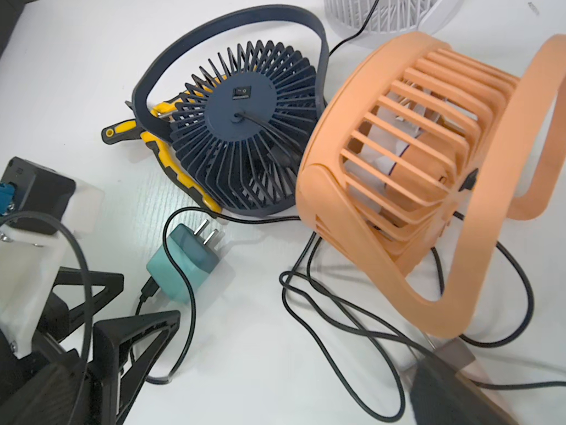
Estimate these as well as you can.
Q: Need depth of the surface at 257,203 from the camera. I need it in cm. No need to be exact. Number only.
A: 30
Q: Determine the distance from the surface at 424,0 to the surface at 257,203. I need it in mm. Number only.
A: 212
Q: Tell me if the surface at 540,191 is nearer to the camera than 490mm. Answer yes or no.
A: yes
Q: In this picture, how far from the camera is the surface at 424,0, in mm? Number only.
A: 312
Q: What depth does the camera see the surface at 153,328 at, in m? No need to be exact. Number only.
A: 0.24
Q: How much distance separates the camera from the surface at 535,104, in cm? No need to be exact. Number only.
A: 15
